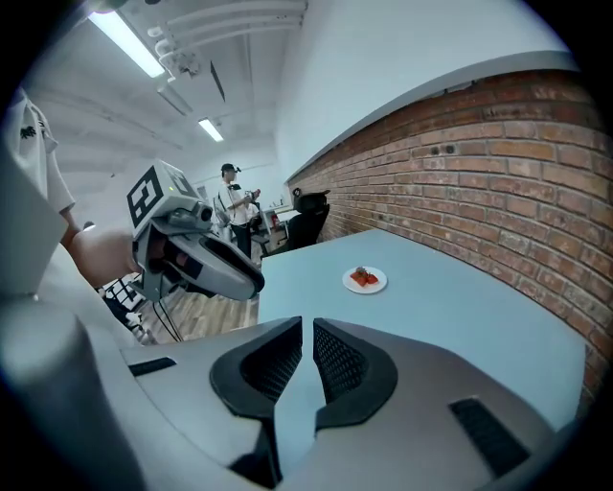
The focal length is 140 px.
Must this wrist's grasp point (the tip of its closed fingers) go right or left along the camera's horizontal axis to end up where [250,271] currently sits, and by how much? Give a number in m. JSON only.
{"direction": "left", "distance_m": 0.063}

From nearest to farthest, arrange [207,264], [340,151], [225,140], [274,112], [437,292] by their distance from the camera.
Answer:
[207,264]
[437,292]
[340,151]
[274,112]
[225,140]

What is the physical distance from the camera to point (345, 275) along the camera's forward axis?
1.682 feet

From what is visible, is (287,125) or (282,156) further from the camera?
(282,156)

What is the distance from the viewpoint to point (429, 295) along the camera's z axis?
0.342 metres

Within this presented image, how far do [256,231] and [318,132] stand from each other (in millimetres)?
3240

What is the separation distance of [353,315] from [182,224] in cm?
40.2

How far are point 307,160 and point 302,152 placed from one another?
24.9 centimetres

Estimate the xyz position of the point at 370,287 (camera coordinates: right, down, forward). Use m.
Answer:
(0.194, 0.132, 0.429)

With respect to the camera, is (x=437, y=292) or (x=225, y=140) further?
(x=225, y=140)

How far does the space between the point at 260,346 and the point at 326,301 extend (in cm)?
39.0

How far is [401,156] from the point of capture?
58.9 centimetres

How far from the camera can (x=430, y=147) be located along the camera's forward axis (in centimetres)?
42.9

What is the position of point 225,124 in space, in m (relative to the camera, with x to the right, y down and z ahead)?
(-2.026, -2.953, 2.624)

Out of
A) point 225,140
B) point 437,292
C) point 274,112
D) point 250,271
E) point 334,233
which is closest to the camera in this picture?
point 250,271

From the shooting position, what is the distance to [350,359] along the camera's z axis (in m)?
0.064

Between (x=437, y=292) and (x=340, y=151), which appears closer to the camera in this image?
(x=437, y=292)

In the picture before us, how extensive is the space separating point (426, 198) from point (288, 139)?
2.368 meters

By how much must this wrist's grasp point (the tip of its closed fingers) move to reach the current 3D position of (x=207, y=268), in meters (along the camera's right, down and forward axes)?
(-0.087, -0.031, 0.011)

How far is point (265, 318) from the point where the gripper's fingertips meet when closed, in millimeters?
355

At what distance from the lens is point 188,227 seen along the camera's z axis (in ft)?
0.430

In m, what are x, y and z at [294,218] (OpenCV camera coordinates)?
(-0.101, -0.194, 1.010)

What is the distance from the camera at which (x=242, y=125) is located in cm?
290.7

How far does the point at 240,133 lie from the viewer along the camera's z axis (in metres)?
3.315

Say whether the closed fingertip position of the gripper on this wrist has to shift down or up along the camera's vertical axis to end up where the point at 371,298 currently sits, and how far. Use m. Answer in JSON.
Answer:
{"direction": "down", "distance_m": 0.105}

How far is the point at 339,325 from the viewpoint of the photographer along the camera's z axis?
9.1 centimetres

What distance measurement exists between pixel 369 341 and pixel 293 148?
2.457 meters
